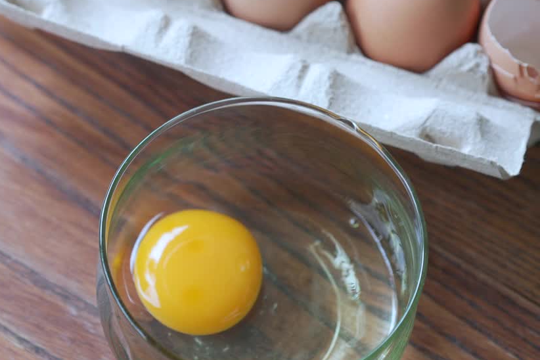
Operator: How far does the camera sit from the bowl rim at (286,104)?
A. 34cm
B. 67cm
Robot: A. 34cm
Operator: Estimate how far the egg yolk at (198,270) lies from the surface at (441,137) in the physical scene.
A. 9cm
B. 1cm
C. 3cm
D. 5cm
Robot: A. 9cm
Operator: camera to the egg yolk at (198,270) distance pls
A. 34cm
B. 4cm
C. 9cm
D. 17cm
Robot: A. 34cm
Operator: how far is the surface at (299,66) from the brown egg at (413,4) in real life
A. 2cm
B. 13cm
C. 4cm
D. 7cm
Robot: C. 4cm
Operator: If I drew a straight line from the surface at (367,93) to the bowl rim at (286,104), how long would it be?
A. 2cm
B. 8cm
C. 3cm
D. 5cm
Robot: D. 5cm
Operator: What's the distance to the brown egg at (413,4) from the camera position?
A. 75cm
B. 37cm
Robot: B. 37cm
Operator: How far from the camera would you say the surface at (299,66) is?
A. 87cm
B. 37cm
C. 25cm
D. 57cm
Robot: B. 37cm
